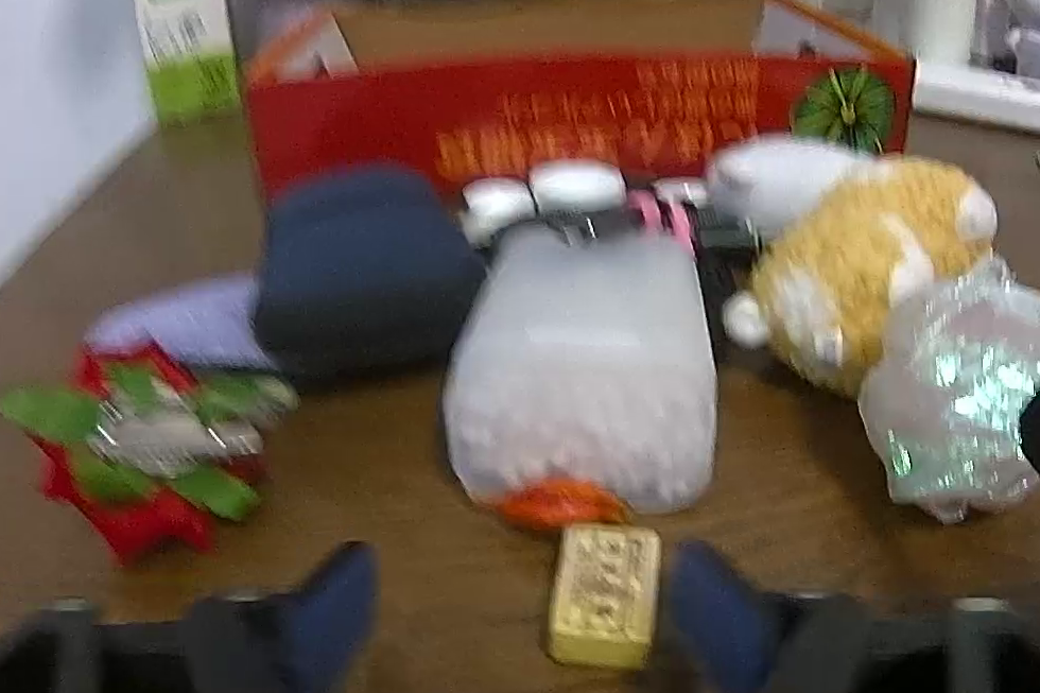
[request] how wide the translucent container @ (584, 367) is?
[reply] roughly 2.5in
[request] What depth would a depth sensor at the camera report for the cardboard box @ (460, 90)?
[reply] roughly 13.1in
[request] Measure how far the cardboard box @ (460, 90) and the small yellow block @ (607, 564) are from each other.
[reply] roughly 9.3in
